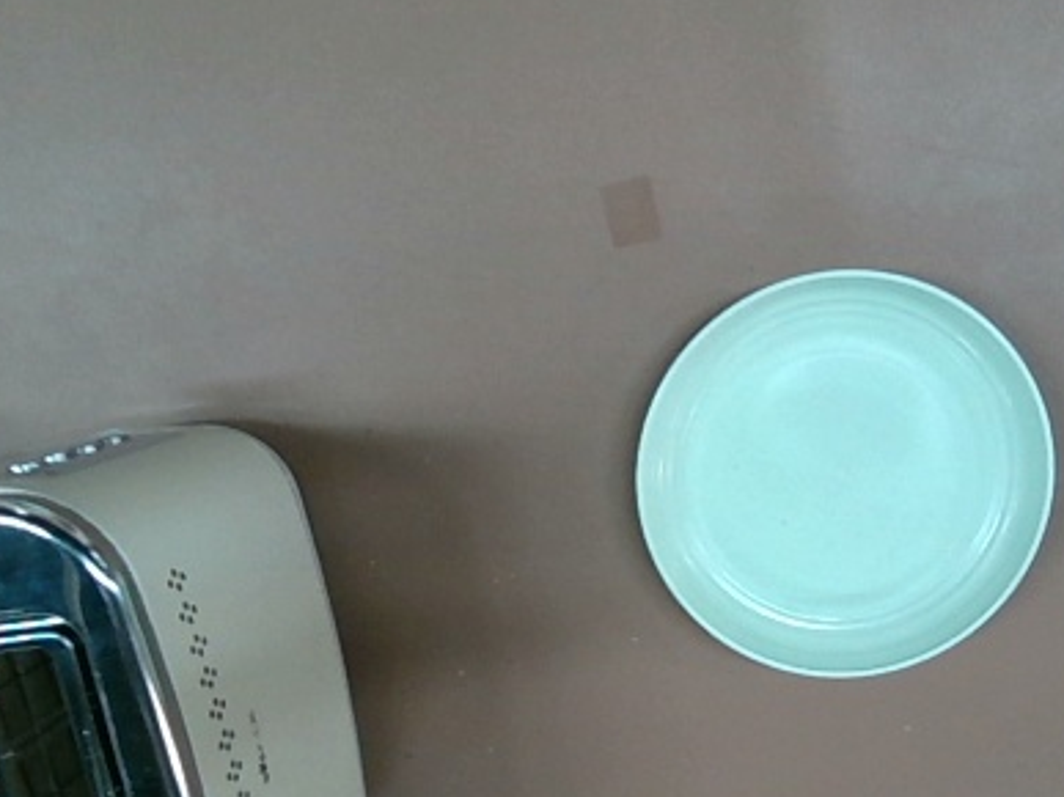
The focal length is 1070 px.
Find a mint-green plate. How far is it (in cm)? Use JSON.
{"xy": [845, 474], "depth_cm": 52.5}
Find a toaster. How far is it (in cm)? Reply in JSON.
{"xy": [100, 605], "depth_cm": 36.2}
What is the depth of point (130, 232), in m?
0.509
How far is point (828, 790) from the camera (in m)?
0.572
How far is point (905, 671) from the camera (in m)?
0.556
